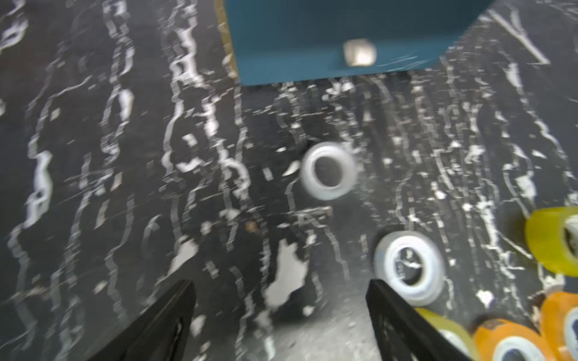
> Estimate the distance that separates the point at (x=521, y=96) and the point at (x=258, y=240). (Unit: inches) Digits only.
10.9
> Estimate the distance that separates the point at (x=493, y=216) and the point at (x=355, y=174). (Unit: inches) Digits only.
4.5
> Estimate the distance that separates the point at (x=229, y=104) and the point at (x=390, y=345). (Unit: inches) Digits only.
7.0
